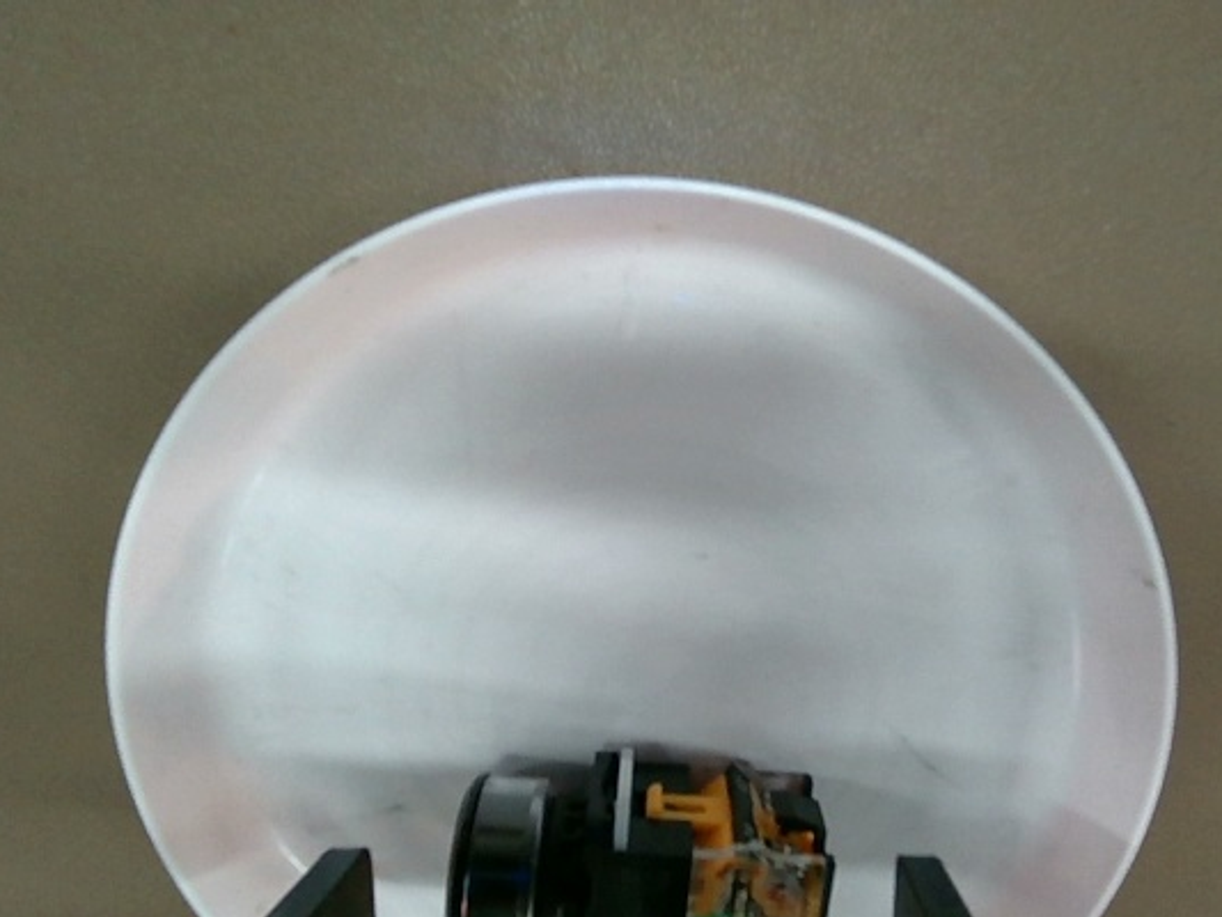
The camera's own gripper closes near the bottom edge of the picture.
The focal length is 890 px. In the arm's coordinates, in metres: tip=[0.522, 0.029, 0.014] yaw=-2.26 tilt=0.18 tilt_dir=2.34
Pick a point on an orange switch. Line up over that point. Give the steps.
Orange switch: pixel (638, 886)
Spot straight below the gripper: (641, 877)
Gap right in the picture ≈ 0.001 m
Gap up in the picture ≈ 0.007 m
Picture right, in the arm's axes = (cos(yaw), sin(yaw)) = (cos(-2.26), sin(-2.26)) = (-0.636, -0.772)
Picture up, in the arm's axes = (-sin(yaw), cos(yaw)) = (0.772, -0.636)
Move = gap right · picture right + gap up · picture up = 0.001 · (-0.636, -0.772) + 0.007 · (0.772, -0.636) = (0.005, -0.005) m
Goal = tip + move = (0.522, 0.029) + (0.005, -0.005) = (0.527, 0.024) m
Distance to move = √(0.005² + (-0.005)²) = 0.007 m
Lined up to begin with (within 0.02 m)? 0.007 < 0.02, so yes
